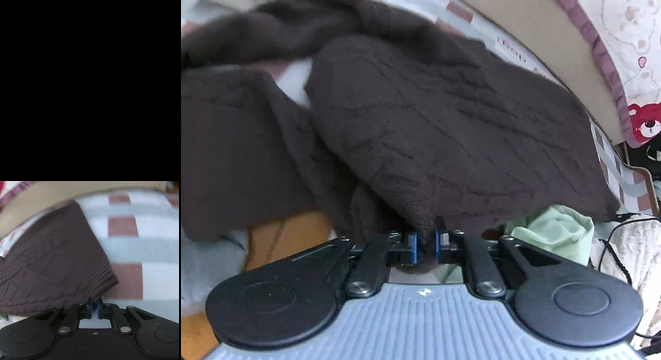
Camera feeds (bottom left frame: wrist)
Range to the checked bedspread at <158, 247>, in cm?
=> ~17.2 centimeters.
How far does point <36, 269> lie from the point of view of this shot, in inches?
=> ~8.9 inches.
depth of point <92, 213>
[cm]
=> ~27.9 centimeters.
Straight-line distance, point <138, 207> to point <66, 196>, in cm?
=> ~30.4 centimeters.
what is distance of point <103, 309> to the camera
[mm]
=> ~96 millimeters.
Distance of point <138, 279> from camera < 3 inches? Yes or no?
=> No.
